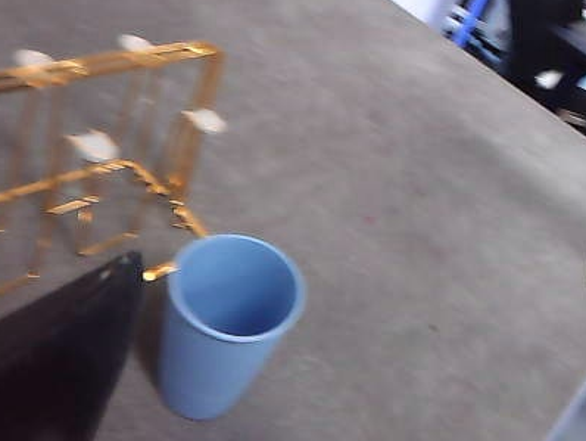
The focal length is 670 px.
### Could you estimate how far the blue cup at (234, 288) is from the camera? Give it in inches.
About 18 in

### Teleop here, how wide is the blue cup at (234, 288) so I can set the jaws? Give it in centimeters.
About 7 cm

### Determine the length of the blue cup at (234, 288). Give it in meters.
About 0.12 m

